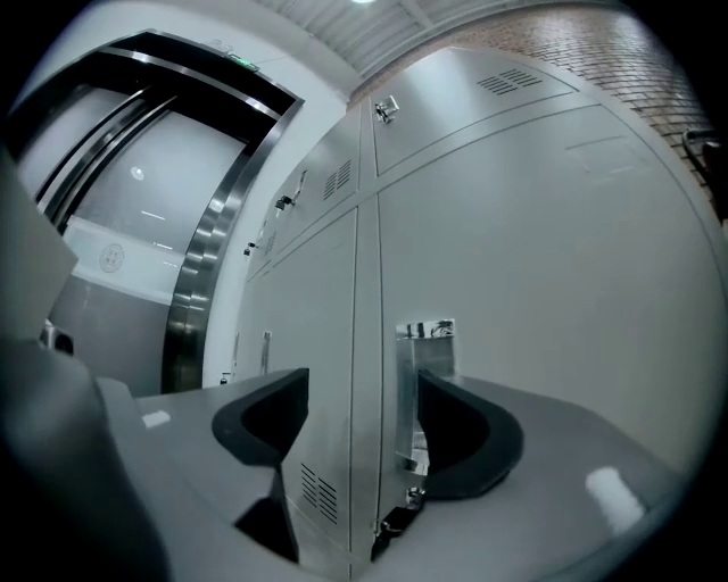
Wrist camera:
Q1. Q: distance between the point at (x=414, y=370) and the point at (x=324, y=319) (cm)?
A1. 11.1cm

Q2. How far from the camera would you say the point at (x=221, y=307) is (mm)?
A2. 500mm

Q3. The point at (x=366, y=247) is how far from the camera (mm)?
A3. 168mm

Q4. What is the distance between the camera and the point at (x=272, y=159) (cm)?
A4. 76.3cm

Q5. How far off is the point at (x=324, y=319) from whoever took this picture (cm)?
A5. 18.3cm

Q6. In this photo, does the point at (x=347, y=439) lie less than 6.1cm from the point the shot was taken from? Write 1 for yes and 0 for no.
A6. 0

